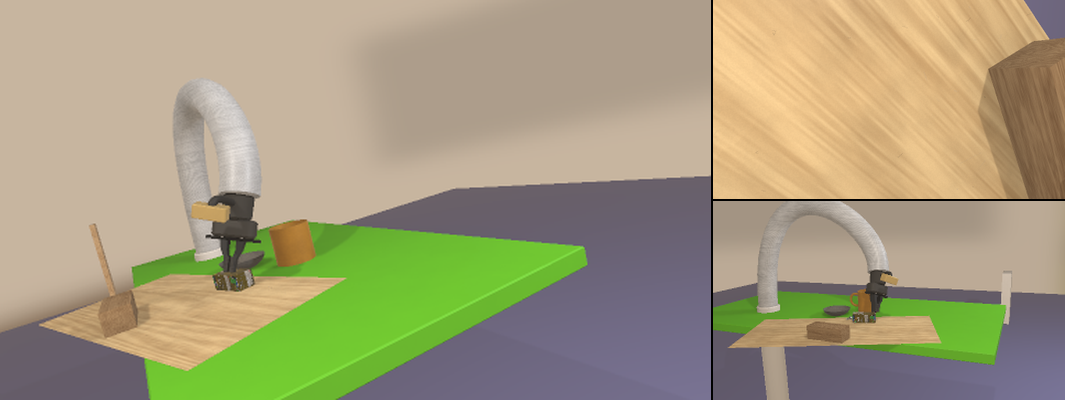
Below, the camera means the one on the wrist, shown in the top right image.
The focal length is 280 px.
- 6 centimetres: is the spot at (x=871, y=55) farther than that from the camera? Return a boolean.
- true
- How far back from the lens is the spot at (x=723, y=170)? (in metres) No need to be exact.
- about 0.12 metres
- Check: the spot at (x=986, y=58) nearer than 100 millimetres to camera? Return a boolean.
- false
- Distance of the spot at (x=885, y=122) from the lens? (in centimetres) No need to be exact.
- about 17 centimetres
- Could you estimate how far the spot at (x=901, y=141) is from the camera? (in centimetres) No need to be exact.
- about 17 centimetres
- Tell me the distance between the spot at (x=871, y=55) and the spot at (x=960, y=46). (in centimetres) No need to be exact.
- about 6 centimetres
